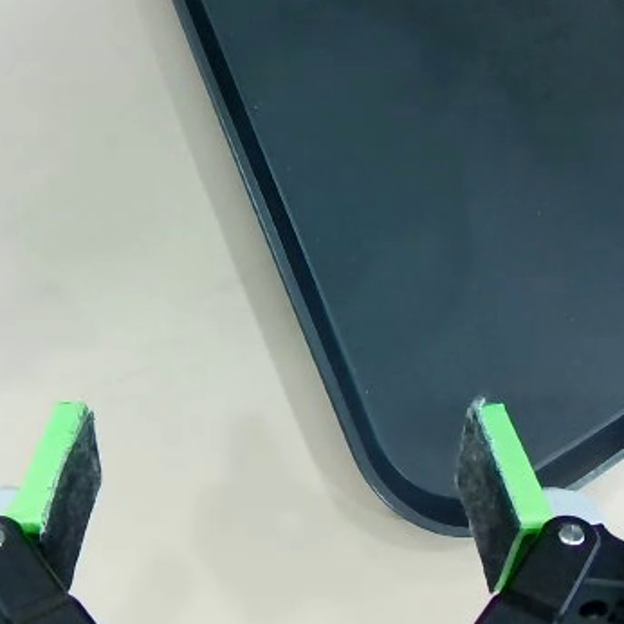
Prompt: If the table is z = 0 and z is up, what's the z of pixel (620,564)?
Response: 168 millimetres

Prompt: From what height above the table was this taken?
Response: 250 millimetres

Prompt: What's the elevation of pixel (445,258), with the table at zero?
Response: 0 millimetres

